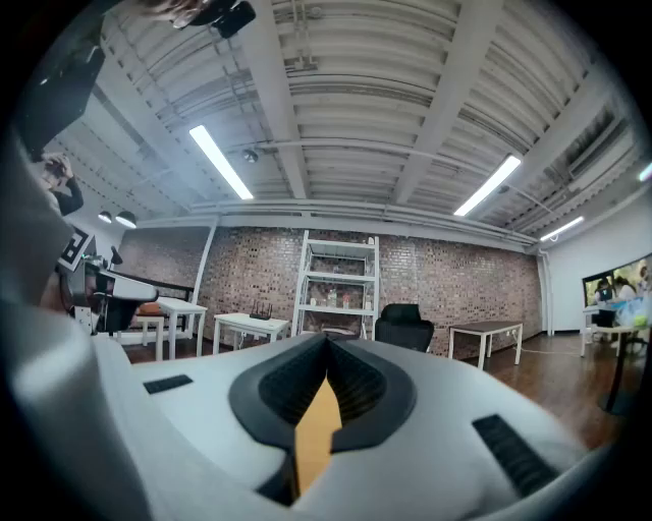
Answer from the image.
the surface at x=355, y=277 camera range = 1.70 metres
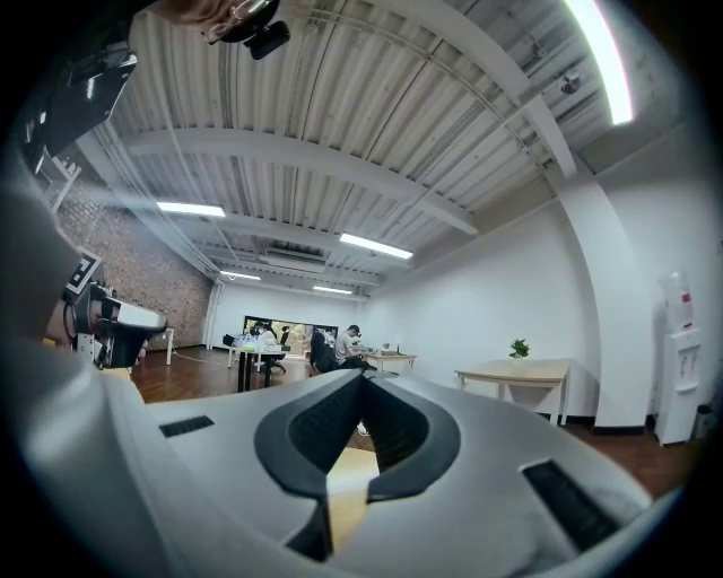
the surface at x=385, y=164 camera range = 1.66 metres
